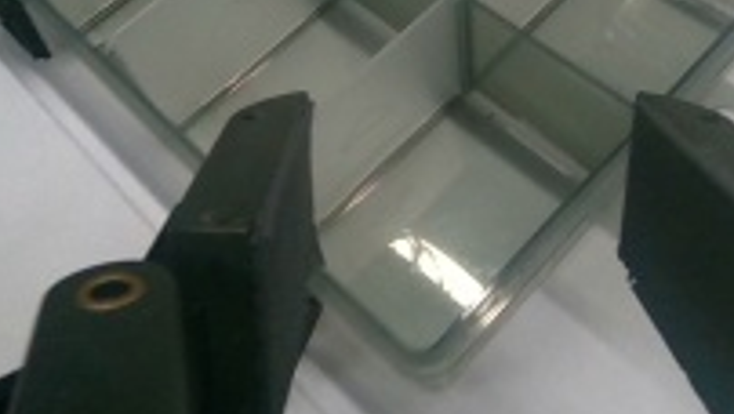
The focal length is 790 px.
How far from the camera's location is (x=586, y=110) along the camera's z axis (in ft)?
0.54

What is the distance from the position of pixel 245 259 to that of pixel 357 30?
0.15 meters

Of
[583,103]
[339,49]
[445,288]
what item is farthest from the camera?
[339,49]

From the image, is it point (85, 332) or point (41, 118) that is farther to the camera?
point (41, 118)

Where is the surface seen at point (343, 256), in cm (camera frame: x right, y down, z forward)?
(-0.5, 1.1, 19.1)

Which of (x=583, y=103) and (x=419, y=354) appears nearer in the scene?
(x=419, y=354)

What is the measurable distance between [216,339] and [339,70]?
0.472ft

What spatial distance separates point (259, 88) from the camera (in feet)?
0.69

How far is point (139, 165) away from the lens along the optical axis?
210 mm

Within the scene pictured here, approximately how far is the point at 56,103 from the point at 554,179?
13.7 cm

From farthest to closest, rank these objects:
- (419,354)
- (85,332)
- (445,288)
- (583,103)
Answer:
(445,288) > (583,103) > (419,354) > (85,332)

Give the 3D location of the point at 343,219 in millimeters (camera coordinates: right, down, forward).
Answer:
(-6, 3, 193)

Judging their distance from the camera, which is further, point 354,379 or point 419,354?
point 354,379

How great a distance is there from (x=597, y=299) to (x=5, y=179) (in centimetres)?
15.4

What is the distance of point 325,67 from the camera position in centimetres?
21.2

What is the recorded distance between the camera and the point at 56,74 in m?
0.23

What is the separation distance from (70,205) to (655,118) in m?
0.16

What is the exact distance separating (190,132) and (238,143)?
0.12 m

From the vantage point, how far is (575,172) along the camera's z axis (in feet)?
0.62

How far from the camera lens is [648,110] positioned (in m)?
0.09

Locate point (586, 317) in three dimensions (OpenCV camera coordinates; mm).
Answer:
(49, 24, 178)

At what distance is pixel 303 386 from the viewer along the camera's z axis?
0.594 ft

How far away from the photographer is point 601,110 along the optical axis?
6.27 inches
